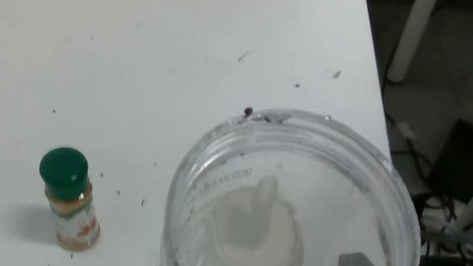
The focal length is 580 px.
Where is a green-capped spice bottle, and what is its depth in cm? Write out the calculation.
Pixel: (64, 163)
Opposite edges: (49, 202), (91, 195)
Size in the image = sqrt((91 - 49)^2 + (202 - 195)^2) = 43 px
Physical size ≈ 3.3 cm
Distance = focal length * physical size / size in the image = 580 * 3.3 / 43 = 44.5 cm
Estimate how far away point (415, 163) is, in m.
1.25
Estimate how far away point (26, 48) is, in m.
0.65
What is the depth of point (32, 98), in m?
0.61
